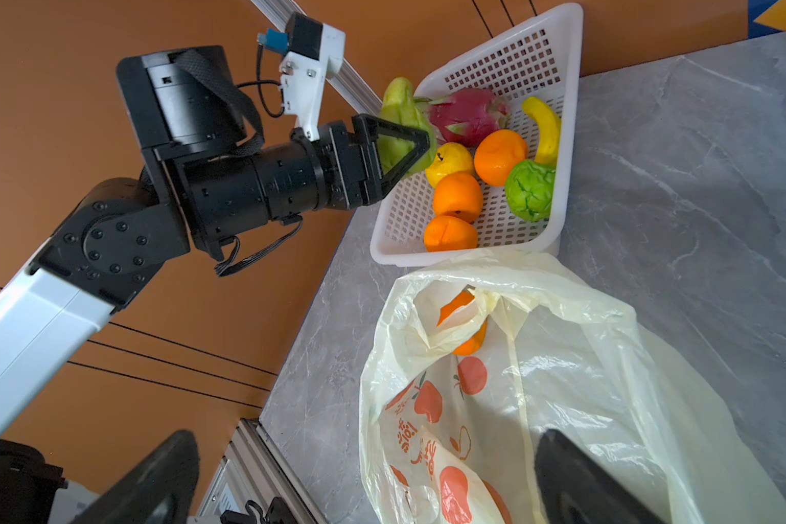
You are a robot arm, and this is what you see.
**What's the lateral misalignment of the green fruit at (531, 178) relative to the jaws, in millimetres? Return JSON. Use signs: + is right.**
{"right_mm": 199}

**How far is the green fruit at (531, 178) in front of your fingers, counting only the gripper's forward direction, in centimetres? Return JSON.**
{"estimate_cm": 35.3}

